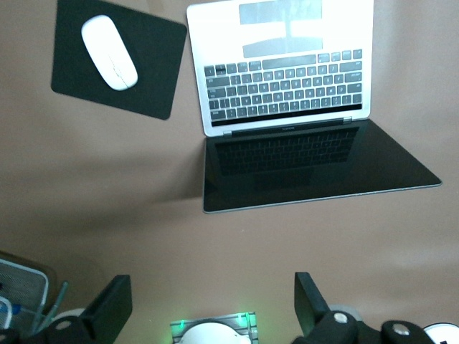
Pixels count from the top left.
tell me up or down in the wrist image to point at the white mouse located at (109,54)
up
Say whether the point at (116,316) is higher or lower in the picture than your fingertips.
lower
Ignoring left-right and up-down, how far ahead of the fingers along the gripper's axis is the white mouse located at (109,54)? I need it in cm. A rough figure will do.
30 centimeters
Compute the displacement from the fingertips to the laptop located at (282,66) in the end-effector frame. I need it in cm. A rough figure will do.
10 centimeters to the right, 22 centimeters up and 33 centimeters forward
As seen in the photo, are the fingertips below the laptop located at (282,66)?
yes
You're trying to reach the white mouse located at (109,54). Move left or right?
left
